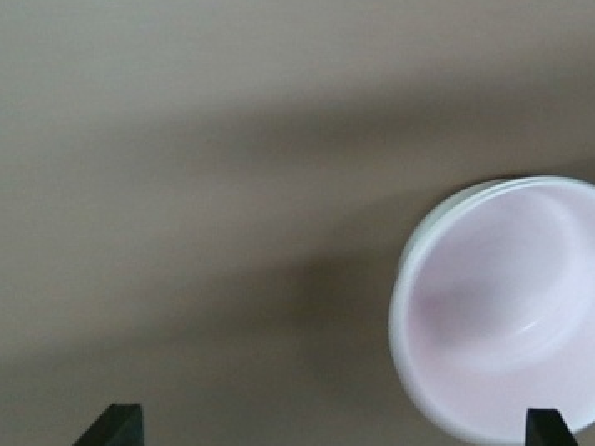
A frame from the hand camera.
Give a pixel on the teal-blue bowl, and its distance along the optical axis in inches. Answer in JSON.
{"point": null, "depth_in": null}

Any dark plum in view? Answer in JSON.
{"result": false}

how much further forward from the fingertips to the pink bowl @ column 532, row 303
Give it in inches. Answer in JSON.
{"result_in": 6.2}

